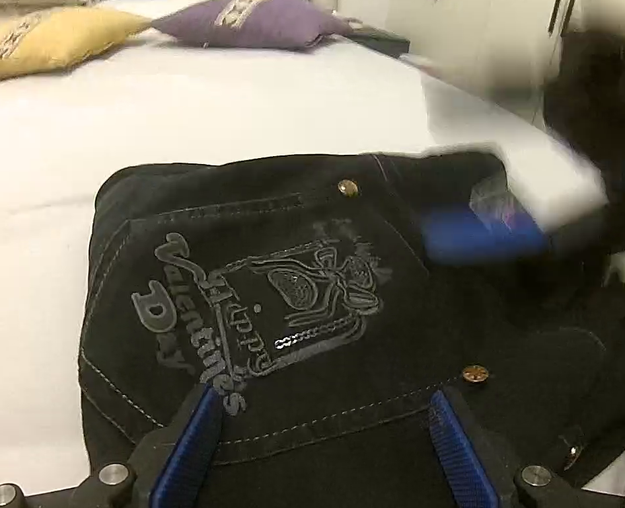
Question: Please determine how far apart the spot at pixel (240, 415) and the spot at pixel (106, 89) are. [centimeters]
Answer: 58.0

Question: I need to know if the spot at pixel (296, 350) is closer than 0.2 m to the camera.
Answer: yes

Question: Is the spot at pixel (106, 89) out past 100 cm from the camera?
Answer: no

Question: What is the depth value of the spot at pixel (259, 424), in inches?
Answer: 5.0

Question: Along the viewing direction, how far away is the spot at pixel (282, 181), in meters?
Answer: 0.221

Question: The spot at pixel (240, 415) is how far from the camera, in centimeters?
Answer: 12.8

